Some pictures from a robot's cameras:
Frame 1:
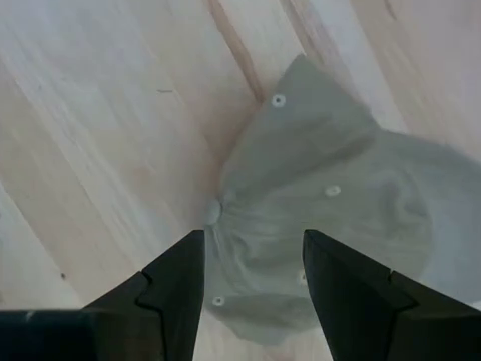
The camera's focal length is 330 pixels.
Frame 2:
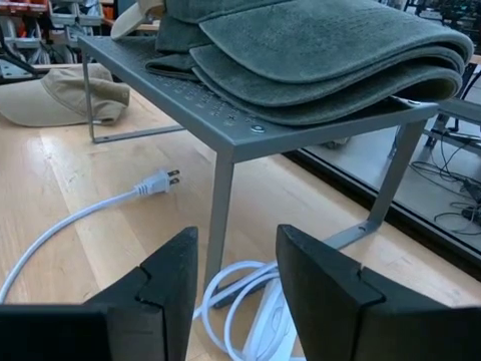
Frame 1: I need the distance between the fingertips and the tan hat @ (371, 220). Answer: The distance from the fingertips to the tan hat @ (371, 220) is 12.1 centimetres.
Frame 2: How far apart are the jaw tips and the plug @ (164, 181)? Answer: The distance from the fingertips to the plug @ (164, 181) is 25.7 centimetres.
